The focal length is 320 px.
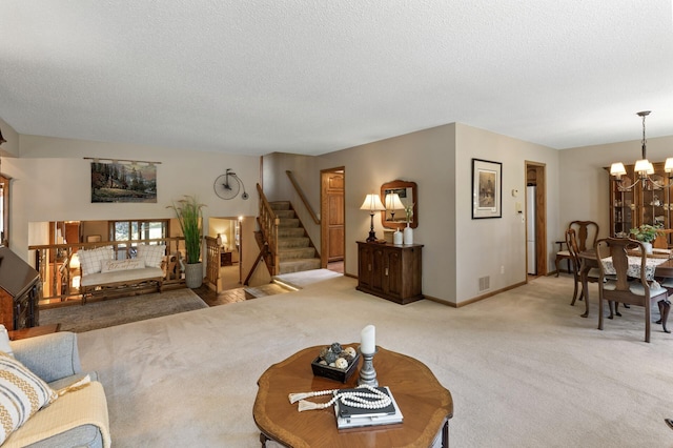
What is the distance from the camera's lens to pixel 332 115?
376 cm

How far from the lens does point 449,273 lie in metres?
4.24

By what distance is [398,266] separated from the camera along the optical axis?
439cm

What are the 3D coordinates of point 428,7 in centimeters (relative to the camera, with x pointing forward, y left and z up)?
(175, -50, 116)

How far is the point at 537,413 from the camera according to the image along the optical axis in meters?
2.03

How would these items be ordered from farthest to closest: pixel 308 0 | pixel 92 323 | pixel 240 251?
pixel 240 251 → pixel 92 323 → pixel 308 0

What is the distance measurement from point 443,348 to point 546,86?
100 inches

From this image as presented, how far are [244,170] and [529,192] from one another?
5.53 metres

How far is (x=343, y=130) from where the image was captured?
453 cm

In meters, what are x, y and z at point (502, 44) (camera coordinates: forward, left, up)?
(2.14, -1.10, 1.19)

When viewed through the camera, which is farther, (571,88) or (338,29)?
(571,88)

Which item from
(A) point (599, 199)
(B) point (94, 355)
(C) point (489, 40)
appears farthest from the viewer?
(A) point (599, 199)

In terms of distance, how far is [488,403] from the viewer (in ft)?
7.05

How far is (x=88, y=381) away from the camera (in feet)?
5.67

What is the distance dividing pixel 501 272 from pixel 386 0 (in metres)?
4.34

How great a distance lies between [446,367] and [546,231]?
4.54m

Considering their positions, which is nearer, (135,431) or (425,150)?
(135,431)

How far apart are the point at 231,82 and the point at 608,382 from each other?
3.77 meters

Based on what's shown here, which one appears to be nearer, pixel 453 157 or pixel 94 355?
pixel 94 355

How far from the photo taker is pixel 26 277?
2898mm

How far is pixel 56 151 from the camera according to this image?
489 cm

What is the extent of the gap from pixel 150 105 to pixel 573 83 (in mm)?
4073

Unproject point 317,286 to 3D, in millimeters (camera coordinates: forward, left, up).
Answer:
(5336, 320, -1030)
